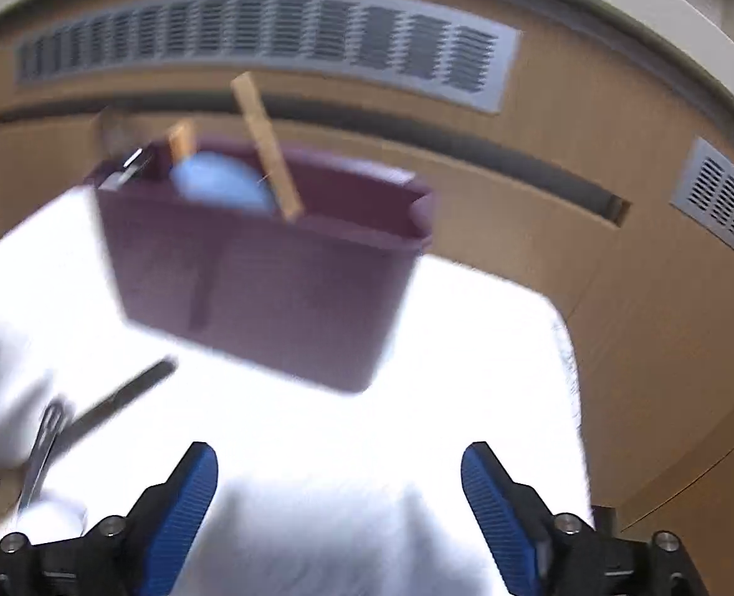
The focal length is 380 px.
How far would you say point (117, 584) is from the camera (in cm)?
4.4

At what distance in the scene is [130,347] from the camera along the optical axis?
20.7 centimetres

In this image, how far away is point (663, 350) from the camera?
37.3 cm

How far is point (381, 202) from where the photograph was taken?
0.220 meters

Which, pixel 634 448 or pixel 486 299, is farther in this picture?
pixel 634 448

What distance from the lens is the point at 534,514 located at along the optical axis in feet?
0.244

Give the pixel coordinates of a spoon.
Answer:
(5, 489)

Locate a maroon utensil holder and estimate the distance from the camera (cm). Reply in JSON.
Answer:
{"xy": [262, 288], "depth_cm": 18.2}

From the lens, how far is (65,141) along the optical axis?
1.125 ft

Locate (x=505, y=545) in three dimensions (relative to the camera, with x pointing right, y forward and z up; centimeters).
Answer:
(3.5, 7.5, -5.9)

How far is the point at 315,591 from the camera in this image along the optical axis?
12.8cm

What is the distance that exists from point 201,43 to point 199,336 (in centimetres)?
27.5

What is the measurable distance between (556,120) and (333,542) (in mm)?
342

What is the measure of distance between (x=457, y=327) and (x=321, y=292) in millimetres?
145

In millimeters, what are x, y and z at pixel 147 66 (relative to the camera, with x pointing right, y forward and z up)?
(-211, 288, 243)

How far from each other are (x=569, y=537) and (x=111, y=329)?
26.5cm

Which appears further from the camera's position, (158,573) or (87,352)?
(87,352)

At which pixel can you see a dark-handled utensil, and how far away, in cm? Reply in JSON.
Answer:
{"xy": [118, 397], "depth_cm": 17.5}

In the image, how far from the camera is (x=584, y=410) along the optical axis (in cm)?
45.5

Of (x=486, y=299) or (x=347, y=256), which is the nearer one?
(x=347, y=256)
